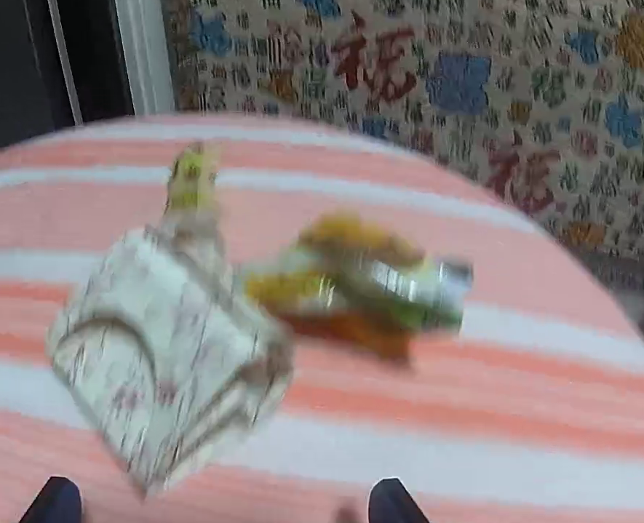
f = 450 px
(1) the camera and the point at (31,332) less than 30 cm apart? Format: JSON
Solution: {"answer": true}
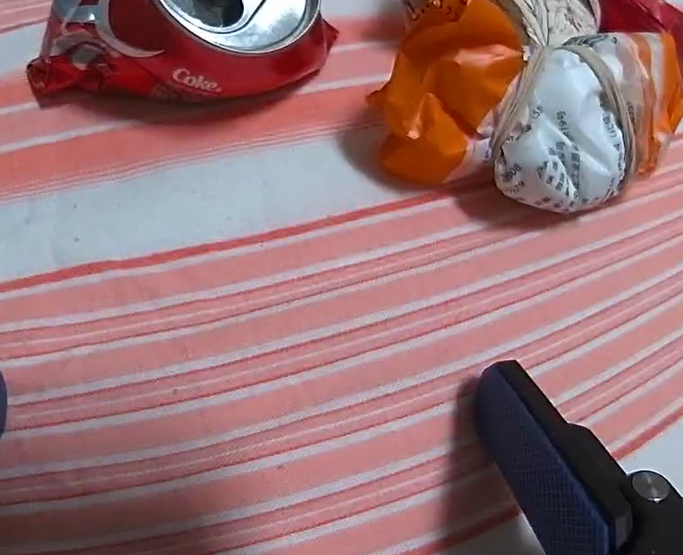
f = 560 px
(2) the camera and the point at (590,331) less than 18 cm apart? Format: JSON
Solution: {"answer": true}
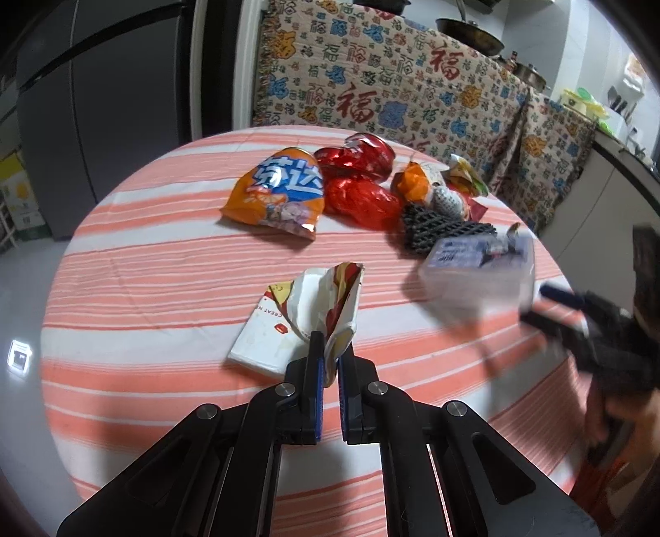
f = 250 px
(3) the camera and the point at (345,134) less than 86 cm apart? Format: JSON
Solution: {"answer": true}
